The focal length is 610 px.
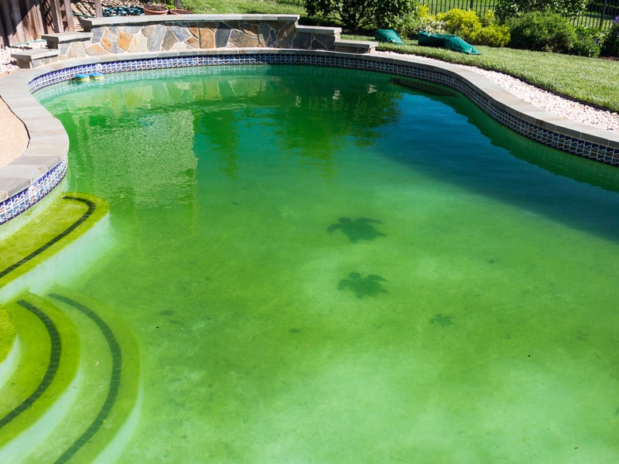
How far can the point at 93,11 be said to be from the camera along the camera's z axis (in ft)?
54.2

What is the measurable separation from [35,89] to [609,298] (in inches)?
392

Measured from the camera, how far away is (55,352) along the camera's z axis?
394 centimetres

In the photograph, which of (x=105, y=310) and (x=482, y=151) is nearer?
(x=105, y=310)

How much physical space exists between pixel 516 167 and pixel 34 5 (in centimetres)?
1160

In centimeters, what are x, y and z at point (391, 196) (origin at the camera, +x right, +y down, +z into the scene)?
(90, -40, 667)

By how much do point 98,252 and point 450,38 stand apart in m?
11.0

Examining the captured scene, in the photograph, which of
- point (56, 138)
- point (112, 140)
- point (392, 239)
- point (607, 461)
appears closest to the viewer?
point (607, 461)

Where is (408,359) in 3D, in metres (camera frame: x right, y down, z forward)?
(0.65, 0.85, 3.98)

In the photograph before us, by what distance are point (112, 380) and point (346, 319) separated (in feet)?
5.37

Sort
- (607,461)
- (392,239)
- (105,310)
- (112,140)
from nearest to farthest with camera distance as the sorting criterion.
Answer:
(607,461)
(105,310)
(392,239)
(112,140)

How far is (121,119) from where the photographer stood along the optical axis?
9.54m

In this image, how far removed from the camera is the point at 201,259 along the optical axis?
5212mm

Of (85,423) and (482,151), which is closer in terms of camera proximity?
(85,423)

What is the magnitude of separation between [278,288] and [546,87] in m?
7.41

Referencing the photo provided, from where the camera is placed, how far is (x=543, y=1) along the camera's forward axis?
16.3 m

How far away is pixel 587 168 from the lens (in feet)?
24.6

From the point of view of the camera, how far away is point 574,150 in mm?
7832

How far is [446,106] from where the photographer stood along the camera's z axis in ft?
35.1

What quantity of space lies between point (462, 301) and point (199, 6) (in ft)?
52.9

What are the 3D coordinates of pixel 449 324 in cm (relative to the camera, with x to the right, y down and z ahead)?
(102, 67, 435)

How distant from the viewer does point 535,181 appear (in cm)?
716

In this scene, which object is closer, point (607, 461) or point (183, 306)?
point (607, 461)
